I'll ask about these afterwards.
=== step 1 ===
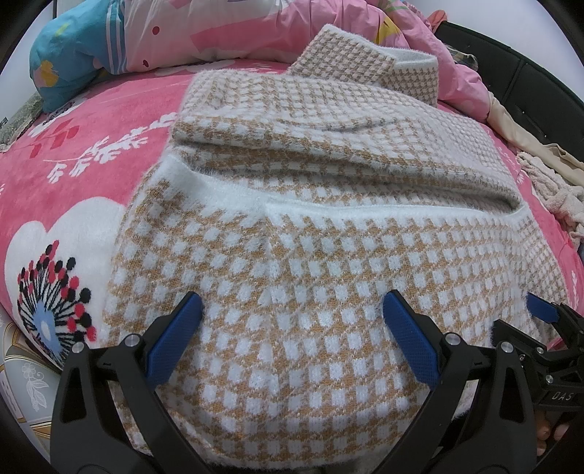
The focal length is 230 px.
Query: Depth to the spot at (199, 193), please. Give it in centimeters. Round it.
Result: Maybe 12 centimetres.
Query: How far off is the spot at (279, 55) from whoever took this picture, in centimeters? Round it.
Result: Its depth is about 36 centimetres.
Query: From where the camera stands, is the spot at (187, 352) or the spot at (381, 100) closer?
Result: That would be the spot at (187, 352).
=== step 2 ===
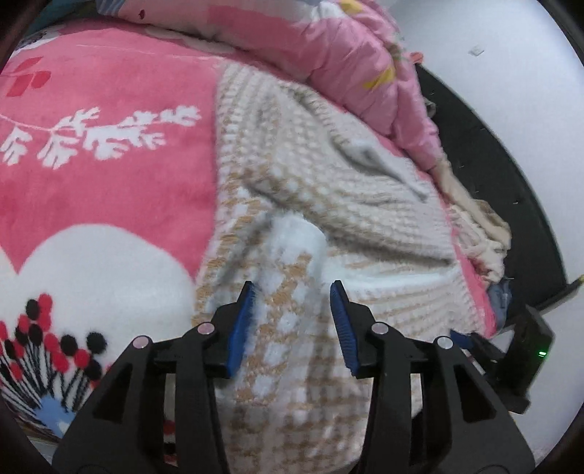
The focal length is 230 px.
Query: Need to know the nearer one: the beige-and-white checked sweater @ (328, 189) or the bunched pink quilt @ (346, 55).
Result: The beige-and-white checked sweater, I think.
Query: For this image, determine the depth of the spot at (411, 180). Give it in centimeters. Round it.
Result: About 31 centimetres from the camera.
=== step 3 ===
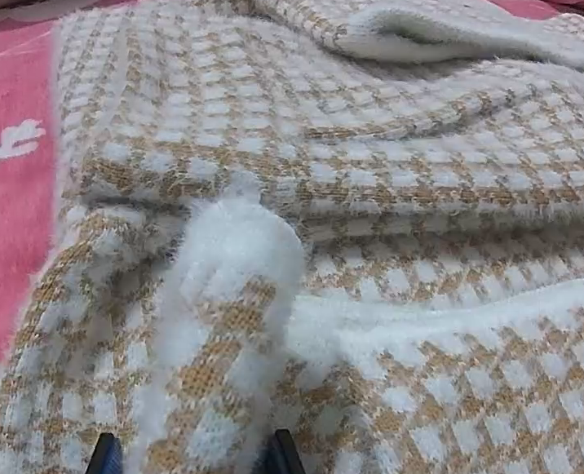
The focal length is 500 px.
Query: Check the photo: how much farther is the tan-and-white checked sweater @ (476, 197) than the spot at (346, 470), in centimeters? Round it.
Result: Just about 5 centimetres.
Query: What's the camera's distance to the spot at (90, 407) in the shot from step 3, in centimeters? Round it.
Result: Depth: 12 centimetres.
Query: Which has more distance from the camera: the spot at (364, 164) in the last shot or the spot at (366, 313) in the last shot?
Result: It's the spot at (364, 164) in the last shot.
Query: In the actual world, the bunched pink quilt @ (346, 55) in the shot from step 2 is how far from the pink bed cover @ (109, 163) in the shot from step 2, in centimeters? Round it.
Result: About 45 centimetres apart.
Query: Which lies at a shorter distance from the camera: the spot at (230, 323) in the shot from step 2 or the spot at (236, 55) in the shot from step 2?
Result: The spot at (230, 323) in the shot from step 2, I think.
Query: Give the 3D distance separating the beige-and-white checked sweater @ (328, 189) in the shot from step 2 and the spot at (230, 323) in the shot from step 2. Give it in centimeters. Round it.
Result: Roughly 12 centimetres.
